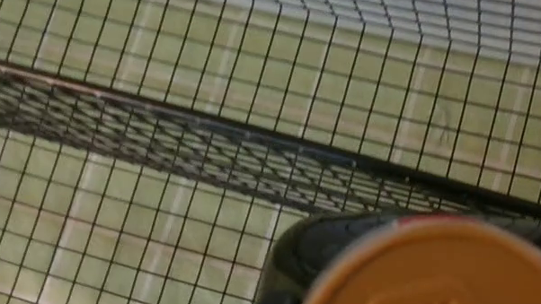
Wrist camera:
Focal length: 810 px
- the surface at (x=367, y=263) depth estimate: 80 mm
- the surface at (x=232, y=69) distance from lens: 422 mm
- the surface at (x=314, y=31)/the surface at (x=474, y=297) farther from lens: the surface at (x=314, y=31)
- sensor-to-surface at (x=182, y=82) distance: 428 mm
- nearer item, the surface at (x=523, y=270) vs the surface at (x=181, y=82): the surface at (x=523, y=270)
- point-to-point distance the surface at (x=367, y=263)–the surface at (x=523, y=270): 15 mm
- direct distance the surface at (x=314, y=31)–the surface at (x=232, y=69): 46 mm
